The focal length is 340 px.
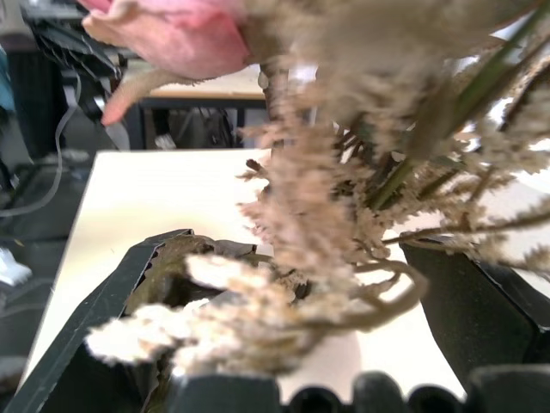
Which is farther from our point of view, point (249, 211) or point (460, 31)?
point (249, 211)

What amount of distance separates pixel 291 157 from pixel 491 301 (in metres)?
0.049

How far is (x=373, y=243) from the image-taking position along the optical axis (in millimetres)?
76

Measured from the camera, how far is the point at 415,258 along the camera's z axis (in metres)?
0.094

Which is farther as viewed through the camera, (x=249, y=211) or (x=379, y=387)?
(x=249, y=211)

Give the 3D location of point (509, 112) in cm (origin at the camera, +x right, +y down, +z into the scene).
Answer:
(4.1, -1.6, 5.8)

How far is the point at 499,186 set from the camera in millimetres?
68

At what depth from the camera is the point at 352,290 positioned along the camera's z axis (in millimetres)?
65

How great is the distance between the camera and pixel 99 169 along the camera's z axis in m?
0.584

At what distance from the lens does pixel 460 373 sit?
0.079 m

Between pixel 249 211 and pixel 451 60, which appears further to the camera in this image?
pixel 249 211

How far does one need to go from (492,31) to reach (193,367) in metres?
0.068

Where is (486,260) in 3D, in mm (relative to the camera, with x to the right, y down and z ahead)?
(45, 11, 70)

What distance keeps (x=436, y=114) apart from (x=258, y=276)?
43 millimetres

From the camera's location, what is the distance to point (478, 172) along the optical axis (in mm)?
65

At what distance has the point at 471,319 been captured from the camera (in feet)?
0.243

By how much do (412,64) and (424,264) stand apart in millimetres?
55

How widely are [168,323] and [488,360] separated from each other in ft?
0.205

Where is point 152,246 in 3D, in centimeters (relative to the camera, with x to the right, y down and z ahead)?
(-2.8, 1.0, 8.1)

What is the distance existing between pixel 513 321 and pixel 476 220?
2.1 centimetres

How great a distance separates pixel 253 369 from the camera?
5.4 centimetres
